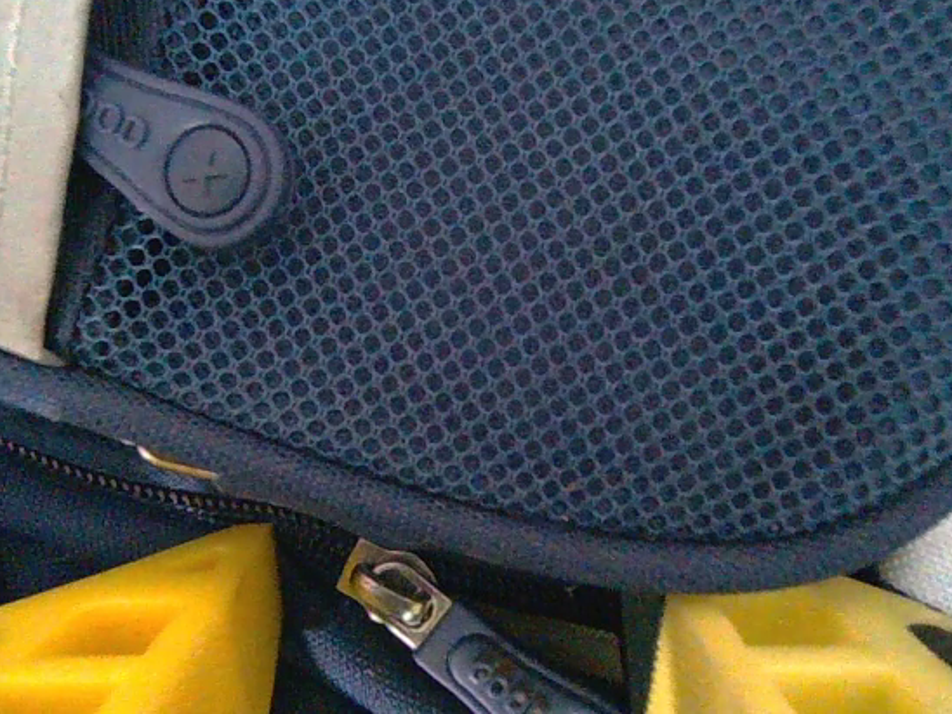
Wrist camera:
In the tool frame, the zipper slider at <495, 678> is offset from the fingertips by 0.005 metres to the right, 0.005 metres down and 0.015 metres back.
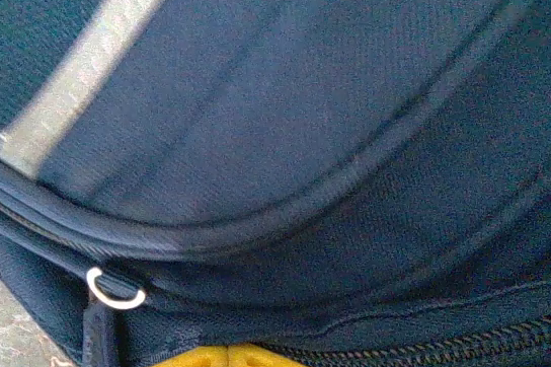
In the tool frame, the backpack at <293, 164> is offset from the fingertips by 0.013 metres to the right, 0.045 metres up and 0.011 metres forward.
